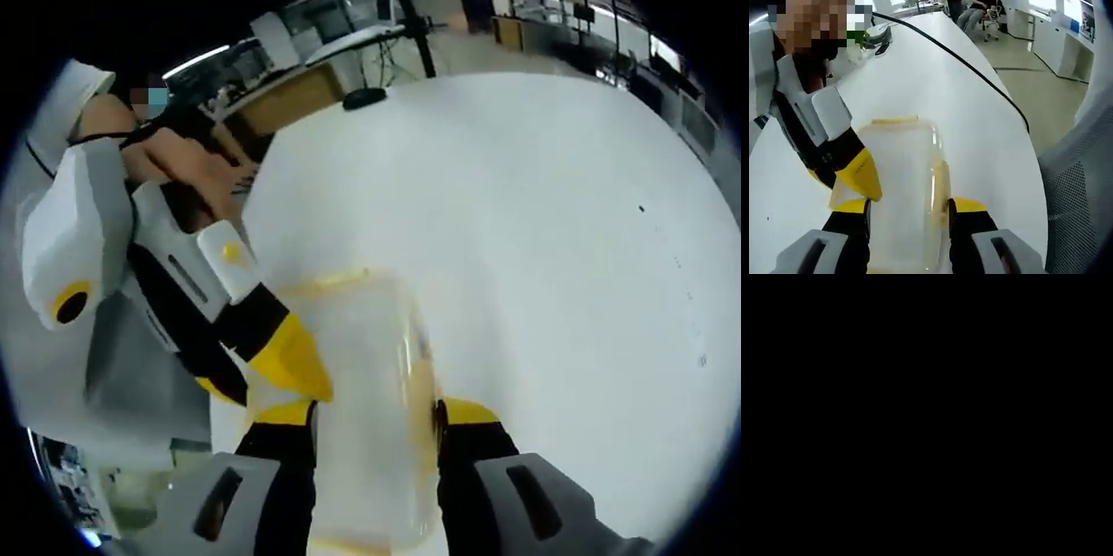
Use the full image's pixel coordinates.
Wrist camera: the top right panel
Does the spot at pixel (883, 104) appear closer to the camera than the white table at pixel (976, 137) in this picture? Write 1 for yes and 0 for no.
0
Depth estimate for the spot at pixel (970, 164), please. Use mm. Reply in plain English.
The z-distance from the camera to the spot at pixel (970, 164) is 207 millimeters.
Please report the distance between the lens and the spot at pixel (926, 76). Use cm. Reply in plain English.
From the viewpoint of this photo, the spot at pixel (926, 76) is 36.0 centimeters away.
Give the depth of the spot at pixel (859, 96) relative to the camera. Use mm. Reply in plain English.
In this image, the depth of the spot at pixel (859, 96) is roughly 362 millimeters.
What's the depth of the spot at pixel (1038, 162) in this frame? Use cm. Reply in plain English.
In this image, the depth of the spot at pixel (1038, 162) is roughly 18.9 centimeters.
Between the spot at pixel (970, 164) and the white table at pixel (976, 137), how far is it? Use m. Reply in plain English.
Straight-line distance, the white table at pixel (976, 137) to the spot at pixel (970, 164): 0.050 meters.
